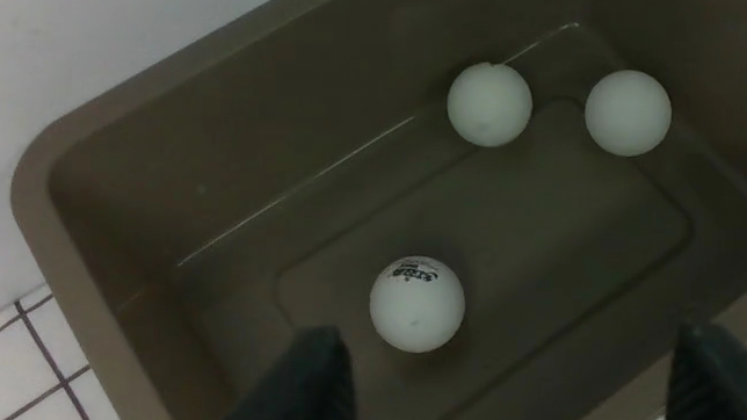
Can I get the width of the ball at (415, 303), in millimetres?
40 mm
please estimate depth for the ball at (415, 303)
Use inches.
16.9 in
